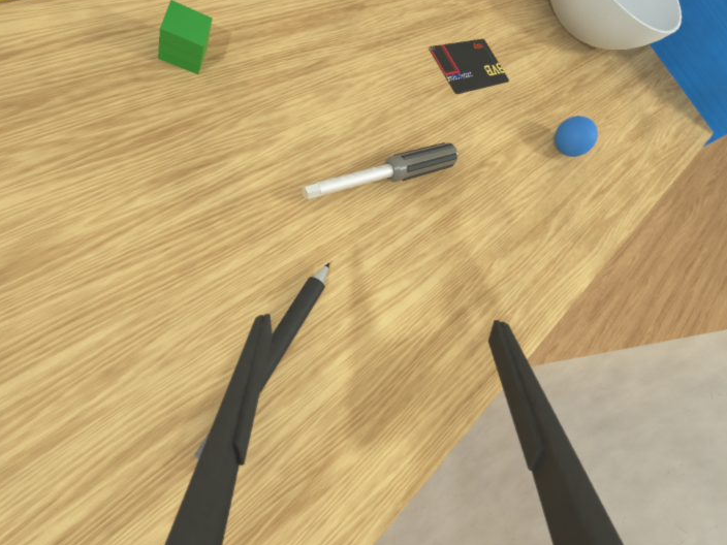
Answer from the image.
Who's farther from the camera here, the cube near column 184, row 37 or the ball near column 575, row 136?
Comparing the ball near column 575, row 136 and the cube near column 184, row 37, the more distant object is the ball.
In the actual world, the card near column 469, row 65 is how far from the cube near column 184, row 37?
distance from the card near column 469, row 65 to the cube near column 184, row 37 is roughly 27.9 centimetres
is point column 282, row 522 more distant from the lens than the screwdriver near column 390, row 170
No
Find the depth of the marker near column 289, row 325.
Relative to the camera, the marker near column 289, row 325 sits at a depth of 26.5 centimetres.
